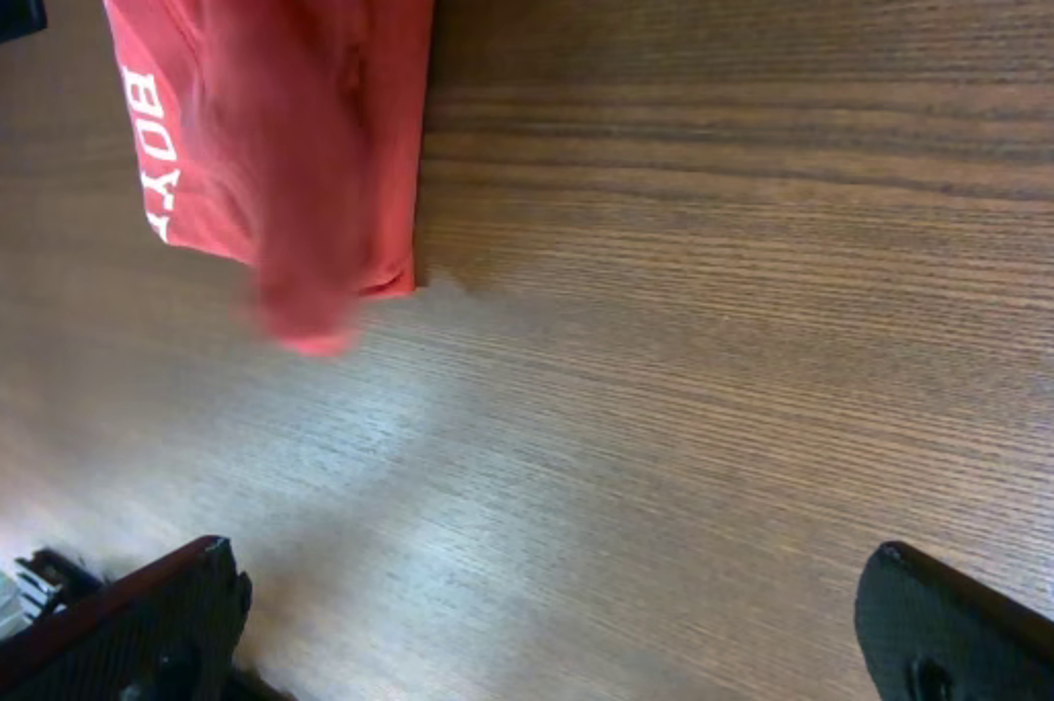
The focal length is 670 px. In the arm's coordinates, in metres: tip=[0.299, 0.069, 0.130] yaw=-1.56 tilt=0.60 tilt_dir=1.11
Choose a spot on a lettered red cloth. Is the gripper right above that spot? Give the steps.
Lettered red cloth: pixel (271, 52)
Spot straight below the gripper: (781, 375)
Error right in the picture ~ -0.169 m
Error up in the picture ~ 0.108 m
Picture right, in the arm's axes = (cos(yaw), sin(yaw)) = (cos(-1.56), sin(-1.56)) = (0.011, -1.000)
Picture up, in the arm's axes = (-sin(yaw), cos(yaw)) = (1.000, 0.011)
Move = error right * picture right + error up * picture up = -0.169 * (0.011, -1.000) + 0.108 * (1.000, 0.011) = (0.106, 0.170) m
Target = tip + move = (0.299, 0.069) + (0.106, 0.170) = (0.405, 0.239) m
Length of the move = sqrt(0.106**2 + 0.170**2) = 0.200 m
Lined up (within 0.02 m)? 0.200 >= 0.02, so no
